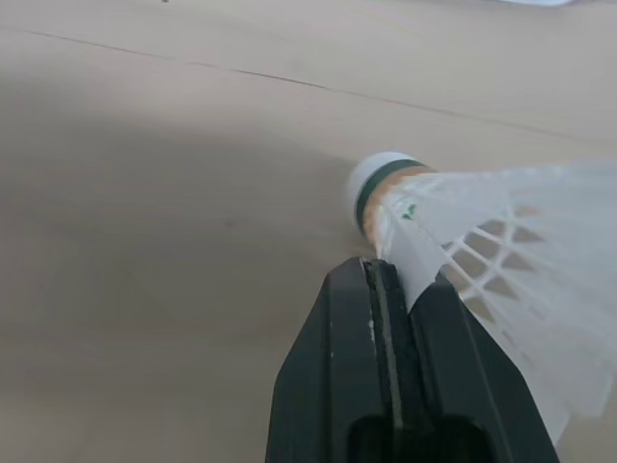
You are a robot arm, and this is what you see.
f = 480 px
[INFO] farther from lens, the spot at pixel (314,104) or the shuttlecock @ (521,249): spot at pixel (314,104)
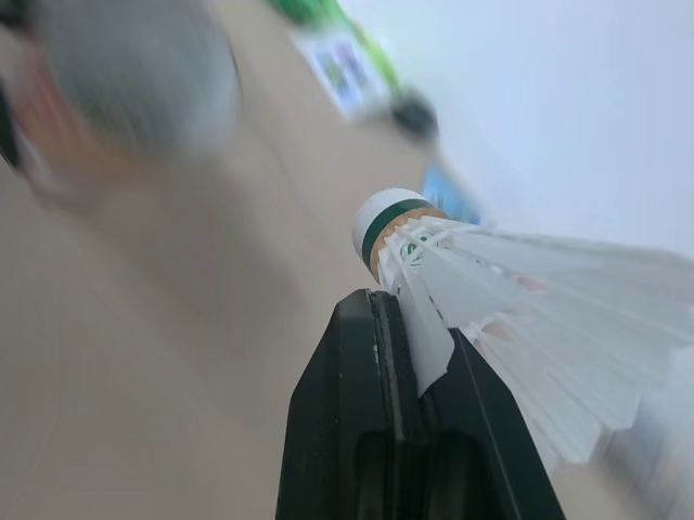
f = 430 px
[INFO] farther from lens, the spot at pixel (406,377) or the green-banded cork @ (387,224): green-banded cork @ (387,224)
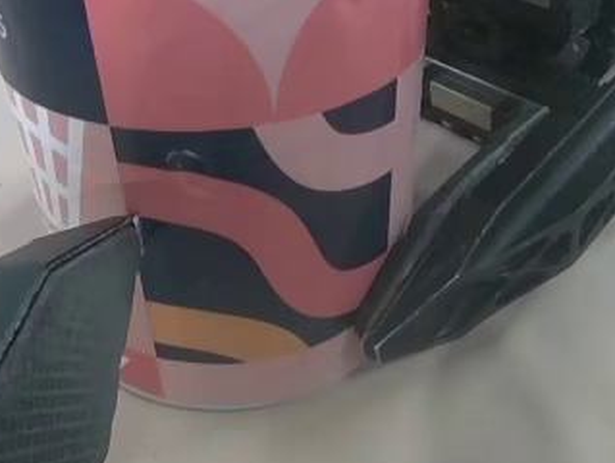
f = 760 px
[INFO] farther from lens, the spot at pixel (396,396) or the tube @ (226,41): spot at pixel (396,396)
